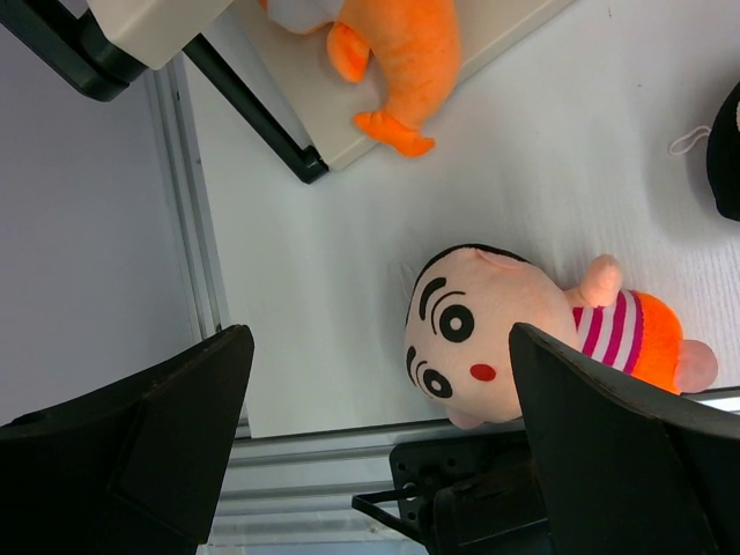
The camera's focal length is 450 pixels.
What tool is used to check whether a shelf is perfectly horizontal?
A spirit level

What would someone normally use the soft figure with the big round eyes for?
Playing or cuddling

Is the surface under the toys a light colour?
Yes, the surface is white.

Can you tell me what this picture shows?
A soft cartoon doll and an orange plush toy lie on and around a white surface with metal rails along its edges, with black gripper fingers in the foreground.

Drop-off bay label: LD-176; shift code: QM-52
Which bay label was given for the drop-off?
LD-176

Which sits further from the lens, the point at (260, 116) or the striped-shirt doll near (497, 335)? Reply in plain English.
The point at (260, 116) lies farther out.

